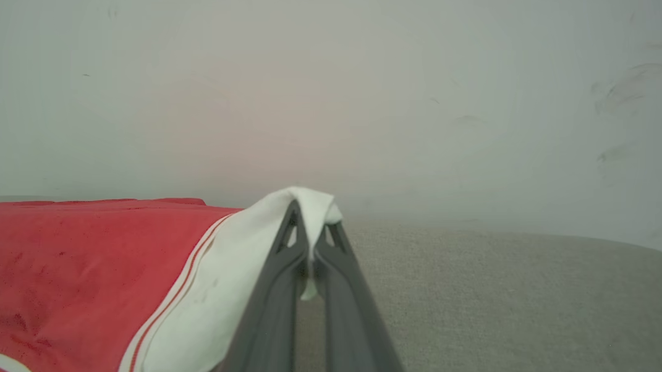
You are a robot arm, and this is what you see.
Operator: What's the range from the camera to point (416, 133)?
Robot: 0.472 meters.
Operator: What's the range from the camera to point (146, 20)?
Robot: 0.449 meters.
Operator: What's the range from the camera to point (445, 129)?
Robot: 0.462 meters.
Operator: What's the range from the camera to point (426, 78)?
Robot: 0.433 meters.
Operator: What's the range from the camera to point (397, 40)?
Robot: 0.417 meters.
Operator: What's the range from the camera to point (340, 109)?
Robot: 0.471 meters.
